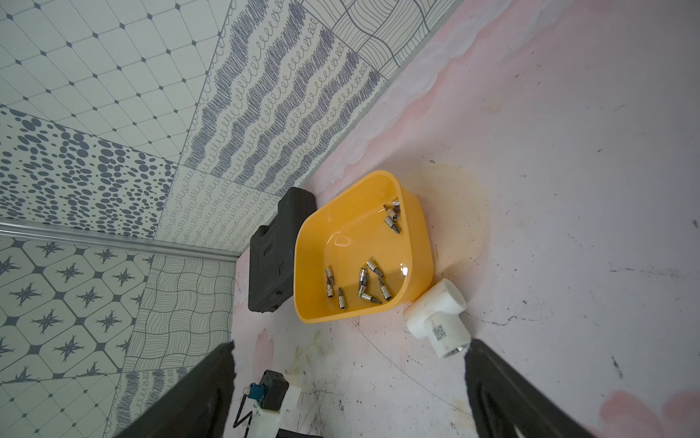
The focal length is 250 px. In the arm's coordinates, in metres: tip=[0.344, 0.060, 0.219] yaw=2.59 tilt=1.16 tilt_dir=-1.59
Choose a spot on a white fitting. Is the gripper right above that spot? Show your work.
White fitting: at (431, 317)
Spot straight below the gripper: (527, 347)
Gap right in the image ≈ -0.067 m
Gap up in the image ≈ 0.025 m
Image right, in the arm's axes = (cos(yaw), sin(yaw)) = (cos(2.59), sin(2.59)) = (-0.852, 0.524)
Image up, in the arm's axes = (-sin(yaw), cos(yaw)) = (-0.524, -0.852)
Move = gap right × image right + gap up × image up = -0.067 × (-0.852, 0.524) + 0.025 × (-0.524, -0.852) = (0.044, -0.056) m
New position = tip + move = (0.344, 0.060) + (0.044, -0.056) = (0.388, 0.004) m
Length of the move = √(0.044² + (-0.056)²) = 0.071 m
Lined up (within 0.02 m)? 0.071 ≥ 0.02, so no
